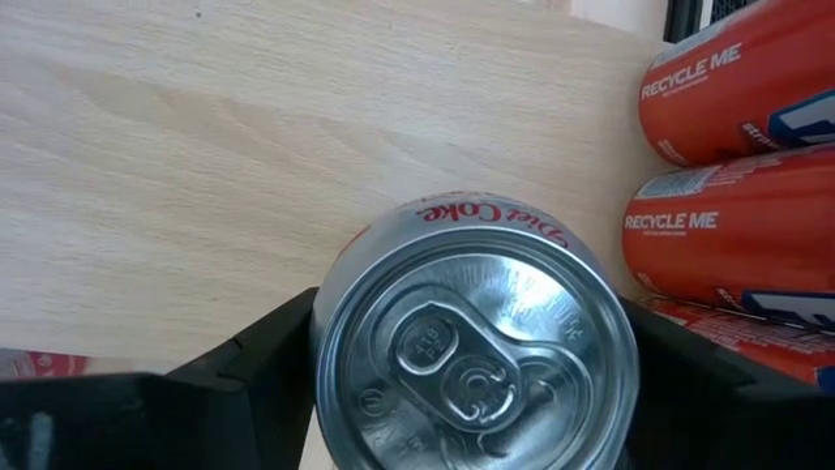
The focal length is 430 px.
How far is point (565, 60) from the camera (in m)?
0.21
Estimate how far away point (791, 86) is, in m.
0.15
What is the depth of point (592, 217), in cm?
21.6
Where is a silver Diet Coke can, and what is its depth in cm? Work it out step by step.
Position in the image: (472, 353)
Opposite edges: (311, 330), (632, 330)
Size in pixels = 632 − 311 = 321 px
Physical size ≈ 6.1 cm
Depth = focal length × physical size / size in pixels = 430 × 6.1 / 321 = 8.2 cm
